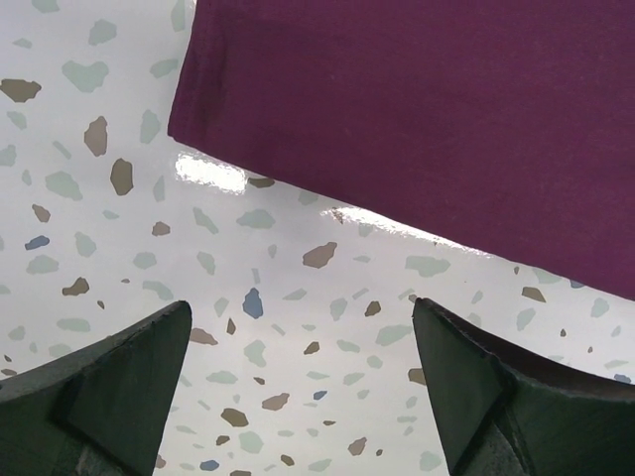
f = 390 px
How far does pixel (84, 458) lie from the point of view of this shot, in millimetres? It's 80 millimetres away.
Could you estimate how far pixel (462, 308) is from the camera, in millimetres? It's roughly 238 millimetres from the lens.
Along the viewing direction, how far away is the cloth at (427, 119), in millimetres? About 193 millimetres.
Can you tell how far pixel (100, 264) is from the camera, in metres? Roughly 0.228 metres from the viewpoint.
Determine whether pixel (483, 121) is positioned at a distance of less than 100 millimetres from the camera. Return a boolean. False
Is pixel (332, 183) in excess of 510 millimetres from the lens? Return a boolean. False
